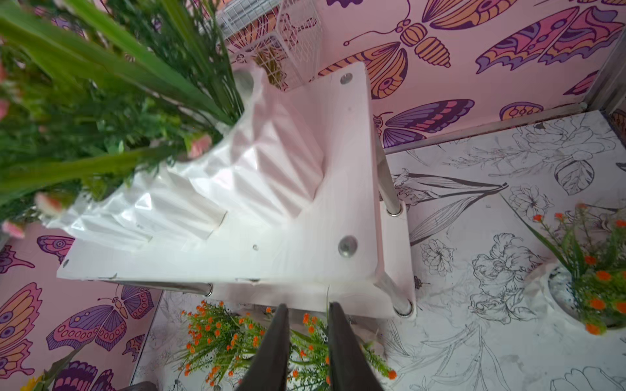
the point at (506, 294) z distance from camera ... 36.4 centimeters
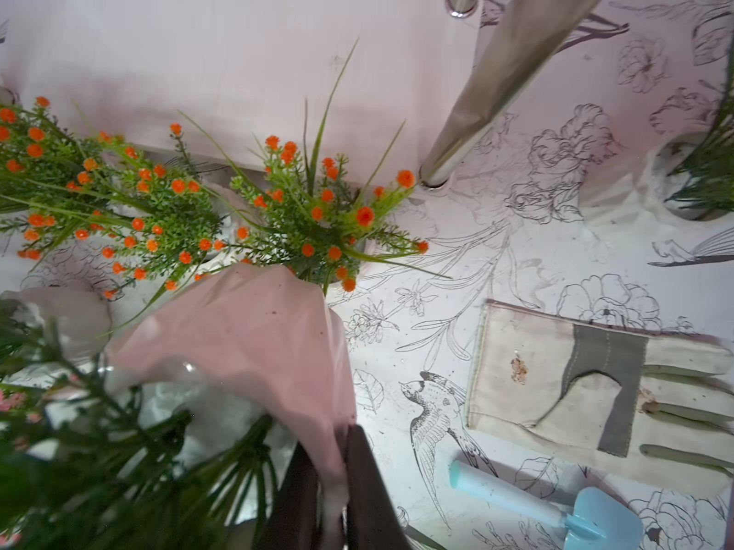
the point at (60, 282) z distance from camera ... 34.8 centimeters
